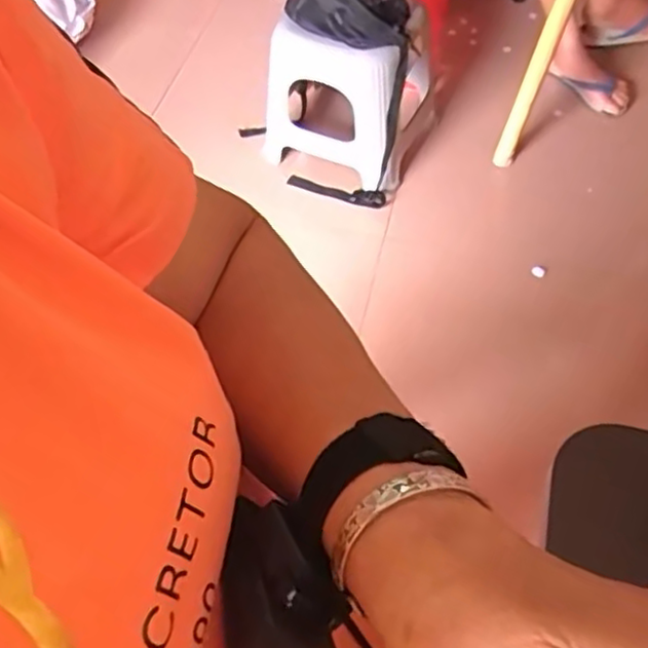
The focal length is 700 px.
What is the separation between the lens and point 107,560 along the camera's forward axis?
19.3 cm

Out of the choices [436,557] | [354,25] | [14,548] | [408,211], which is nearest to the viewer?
[14,548]

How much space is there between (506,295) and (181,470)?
4.528ft

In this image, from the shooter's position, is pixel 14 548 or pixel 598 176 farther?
pixel 598 176

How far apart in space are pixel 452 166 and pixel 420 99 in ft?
0.570

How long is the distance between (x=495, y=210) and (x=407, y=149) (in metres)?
0.249

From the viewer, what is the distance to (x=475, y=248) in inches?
61.37

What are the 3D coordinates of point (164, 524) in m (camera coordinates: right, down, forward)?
(-0.046, 0.058, 0.208)

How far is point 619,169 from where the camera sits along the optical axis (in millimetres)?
1567

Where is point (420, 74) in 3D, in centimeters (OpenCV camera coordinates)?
(21.7, -56.0, 152.6)

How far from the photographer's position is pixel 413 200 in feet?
5.228

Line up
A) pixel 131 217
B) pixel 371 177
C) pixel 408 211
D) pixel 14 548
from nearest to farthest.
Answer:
pixel 14 548, pixel 131 217, pixel 371 177, pixel 408 211

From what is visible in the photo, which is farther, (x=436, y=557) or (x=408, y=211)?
(x=408, y=211)

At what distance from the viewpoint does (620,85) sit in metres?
1.625

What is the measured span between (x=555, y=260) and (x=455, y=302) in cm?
24.3

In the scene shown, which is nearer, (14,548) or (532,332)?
(14,548)

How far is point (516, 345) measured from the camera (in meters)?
1.468

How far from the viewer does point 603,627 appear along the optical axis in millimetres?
168

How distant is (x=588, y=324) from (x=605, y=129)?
1.642 feet

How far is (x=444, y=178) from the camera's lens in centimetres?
160.5

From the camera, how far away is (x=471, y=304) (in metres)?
1.511

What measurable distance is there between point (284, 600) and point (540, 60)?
133.3cm

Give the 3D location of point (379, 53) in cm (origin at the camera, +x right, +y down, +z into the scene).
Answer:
(10.1, -49.1, 123.3)
